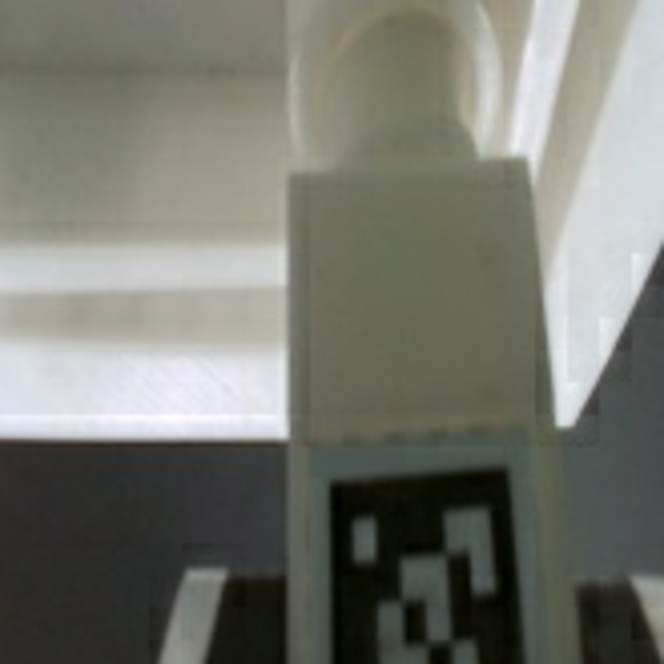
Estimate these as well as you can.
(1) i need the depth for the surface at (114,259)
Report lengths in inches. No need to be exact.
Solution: Maybe 5 in.
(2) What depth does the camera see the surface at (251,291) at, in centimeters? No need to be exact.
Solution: 12 cm from the camera.
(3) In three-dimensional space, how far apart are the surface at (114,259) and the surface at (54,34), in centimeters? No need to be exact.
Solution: Looks like 3 cm.
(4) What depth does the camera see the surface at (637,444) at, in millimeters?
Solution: It's 210 mm away.
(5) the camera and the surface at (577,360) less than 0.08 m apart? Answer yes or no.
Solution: No.
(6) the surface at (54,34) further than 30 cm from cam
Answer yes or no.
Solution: No.
